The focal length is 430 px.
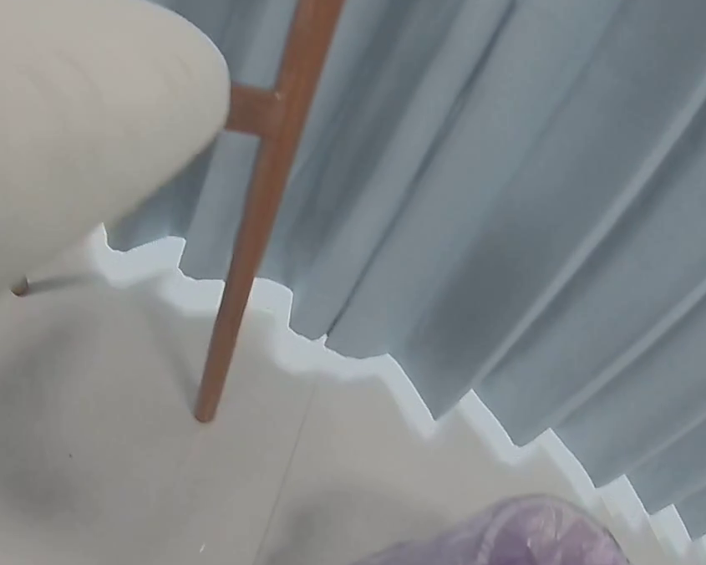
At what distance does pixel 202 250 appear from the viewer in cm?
60.3

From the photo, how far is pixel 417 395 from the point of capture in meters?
0.730

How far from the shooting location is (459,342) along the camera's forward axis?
0.643 m

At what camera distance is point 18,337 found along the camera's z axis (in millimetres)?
474

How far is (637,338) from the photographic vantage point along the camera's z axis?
570 mm

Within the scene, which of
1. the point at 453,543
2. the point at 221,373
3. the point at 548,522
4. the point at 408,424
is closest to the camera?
the point at 453,543

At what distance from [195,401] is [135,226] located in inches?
11.39

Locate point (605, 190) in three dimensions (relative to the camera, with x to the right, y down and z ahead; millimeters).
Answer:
(288, -114, 481)

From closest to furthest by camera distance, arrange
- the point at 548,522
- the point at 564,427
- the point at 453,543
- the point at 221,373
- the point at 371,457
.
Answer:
the point at 453,543 < the point at 548,522 < the point at 221,373 < the point at 371,457 < the point at 564,427

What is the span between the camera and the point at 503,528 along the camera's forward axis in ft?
0.981

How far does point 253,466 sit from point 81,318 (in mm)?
331

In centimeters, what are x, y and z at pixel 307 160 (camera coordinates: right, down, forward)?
(-6.0, -17.0, 60.8)

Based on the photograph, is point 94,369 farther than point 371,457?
No

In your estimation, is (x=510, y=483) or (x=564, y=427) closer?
(x=510, y=483)

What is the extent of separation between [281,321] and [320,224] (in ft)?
0.574

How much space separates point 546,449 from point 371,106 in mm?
682

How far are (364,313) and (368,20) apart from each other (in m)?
0.375

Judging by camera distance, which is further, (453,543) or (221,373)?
(221,373)

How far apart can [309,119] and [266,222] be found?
24.7 centimetres

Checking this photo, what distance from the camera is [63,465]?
1.241 ft

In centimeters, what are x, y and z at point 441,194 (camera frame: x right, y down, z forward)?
(10.3, -10.4, 51.9)

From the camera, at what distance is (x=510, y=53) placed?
43.2 centimetres

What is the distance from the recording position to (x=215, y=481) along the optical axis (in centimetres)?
45.3
